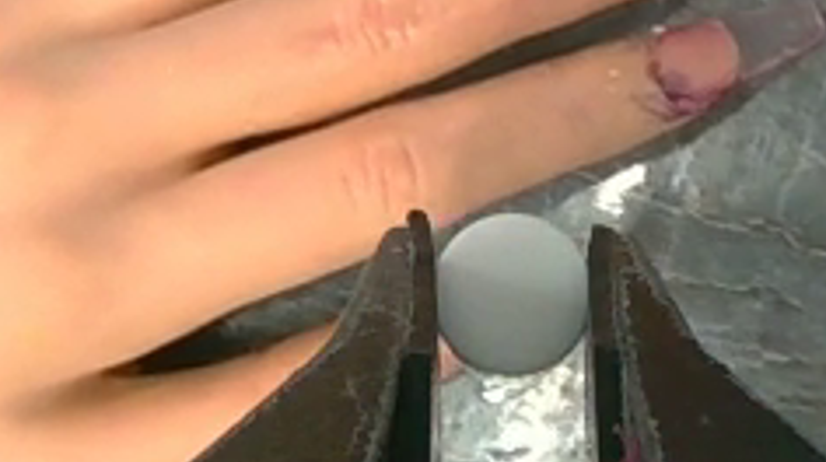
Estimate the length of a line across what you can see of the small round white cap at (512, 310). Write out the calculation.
True span ≈ 1.5 cm
Opposite edges: (512, 215), (512, 376)
Span in pixels = 376 - 215 = 161 px
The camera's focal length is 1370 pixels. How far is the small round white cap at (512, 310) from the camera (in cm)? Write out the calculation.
Distance from the camera = focal length × true span / span in pixels = 1370 × 1.5 / 161 = 12.8 cm
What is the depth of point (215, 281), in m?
0.174
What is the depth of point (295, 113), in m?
0.174
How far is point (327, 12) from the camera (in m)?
0.170
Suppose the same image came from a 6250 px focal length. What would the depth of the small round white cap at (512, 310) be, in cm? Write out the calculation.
Distance from the camera = focal length × true span / span in pixels = 6250 × 1.5 / 161 = 58.2 cm
